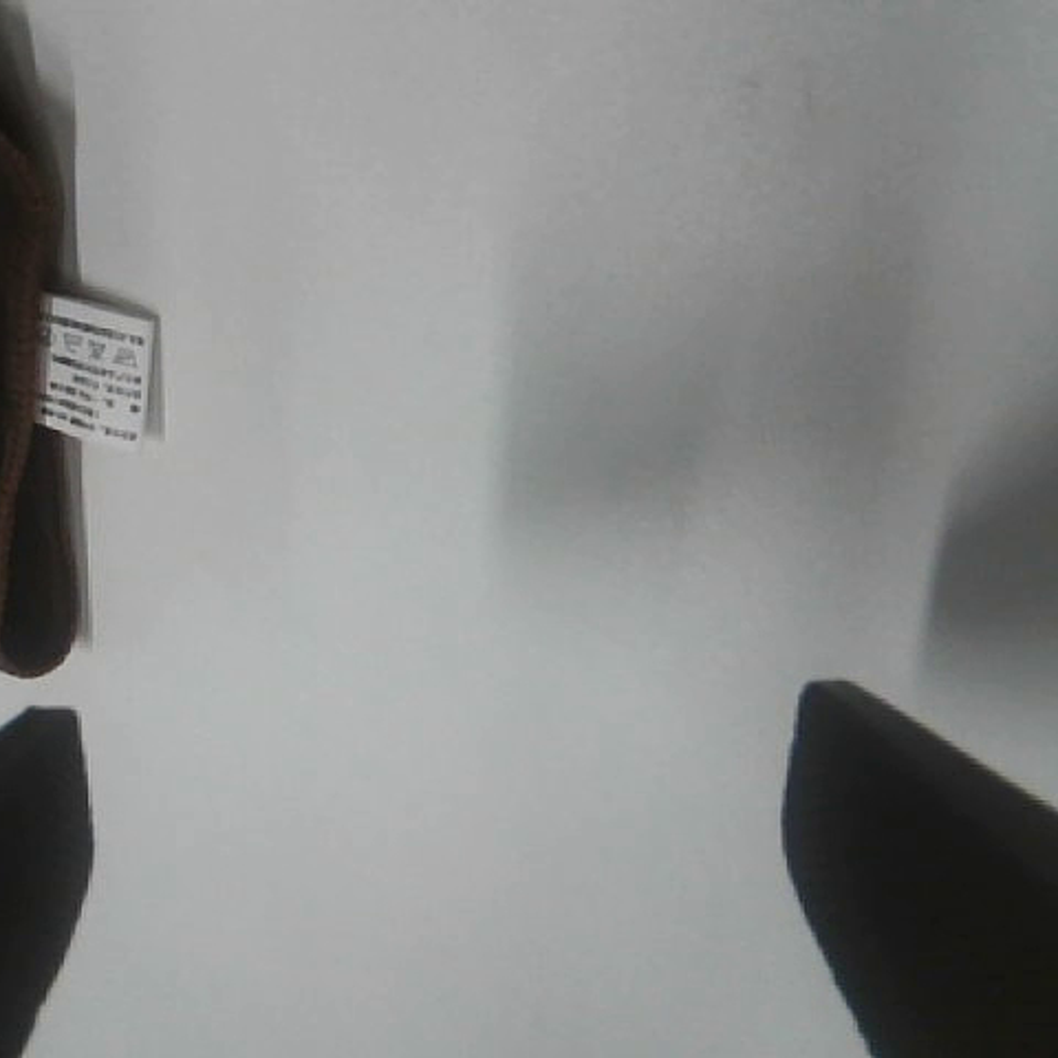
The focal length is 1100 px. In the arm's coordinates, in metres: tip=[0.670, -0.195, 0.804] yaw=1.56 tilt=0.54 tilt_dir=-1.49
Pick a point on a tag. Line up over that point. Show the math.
Tag: pixel (95, 369)
Spot straight below the gripper: (603, 578)
Gap right in the picture: about -0.100 m
Gap up in the picture: about 0.015 m
Picture right, in the arm's axes = (cos(yaw), sin(yaw)) = (cos(1.56), sin(1.56)) = (0.011, 1.000)
Picture up, in the arm's axes = (-sin(yaw), cos(yaw)) = (-1.000, 0.011)
Move = gap right * picture right + gap up * picture up = -0.100 * (0.011, 1.000) + 0.015 * (-1.000, 0.011) = (-0.016, -0.100) m
Target = tip + move = (0.670, -0.195) + (-0.016, -0.100) = (0.654, -0.295) m
Distance to move = sqrt((-0.016)^2 + (-0.100)^2) = 0.101 m
Lined up to begin with (within 0.02 m)? 0.101 >= 0.02, so no
